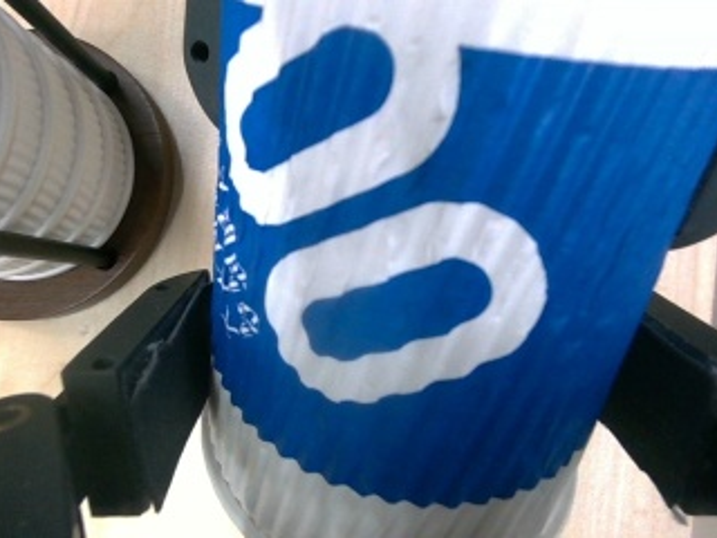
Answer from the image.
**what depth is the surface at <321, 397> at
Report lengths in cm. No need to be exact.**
About 6 centimetres

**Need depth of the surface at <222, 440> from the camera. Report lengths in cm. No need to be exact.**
About 7 centimetres

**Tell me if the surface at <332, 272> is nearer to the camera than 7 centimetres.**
Yes

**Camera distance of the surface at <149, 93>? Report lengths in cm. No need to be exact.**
About 19 centimetres

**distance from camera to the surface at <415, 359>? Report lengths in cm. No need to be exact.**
About 6 centimetres

